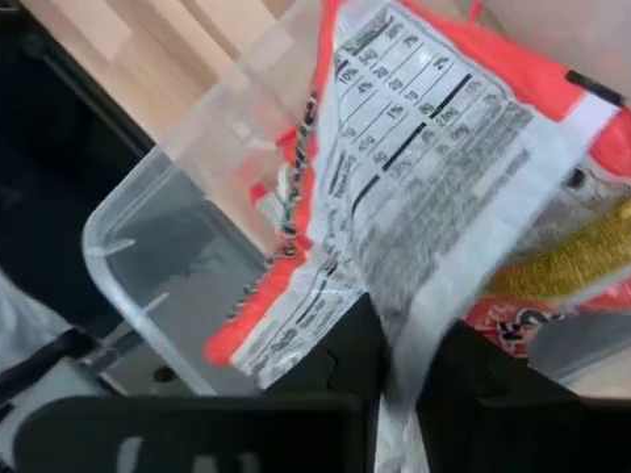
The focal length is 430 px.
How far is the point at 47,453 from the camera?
3.7cm

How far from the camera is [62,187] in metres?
0.52

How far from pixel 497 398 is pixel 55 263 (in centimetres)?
61.6

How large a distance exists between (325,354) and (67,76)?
380mm

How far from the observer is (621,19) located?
0.23 metres

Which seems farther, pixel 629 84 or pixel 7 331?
pixel 7 331

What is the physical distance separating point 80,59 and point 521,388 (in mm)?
397

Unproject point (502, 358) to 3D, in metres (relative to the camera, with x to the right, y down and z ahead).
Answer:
(0.031, 0.020, 0.068)

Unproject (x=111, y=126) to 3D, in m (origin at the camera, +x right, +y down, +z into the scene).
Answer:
(-0.165, -0.089, 0.364)

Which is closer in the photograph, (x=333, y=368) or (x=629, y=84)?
(x=333, y=368)

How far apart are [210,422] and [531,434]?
35 millimetres

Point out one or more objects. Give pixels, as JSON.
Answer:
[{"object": "open tub", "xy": [151, 250]}]

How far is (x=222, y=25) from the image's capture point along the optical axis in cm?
30.5

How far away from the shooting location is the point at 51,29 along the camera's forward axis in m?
0.35

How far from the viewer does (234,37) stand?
0.30m

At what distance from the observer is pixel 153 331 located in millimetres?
209

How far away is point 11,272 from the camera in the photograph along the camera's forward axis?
591 mm

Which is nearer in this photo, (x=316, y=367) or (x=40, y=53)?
(x=316, y=367)
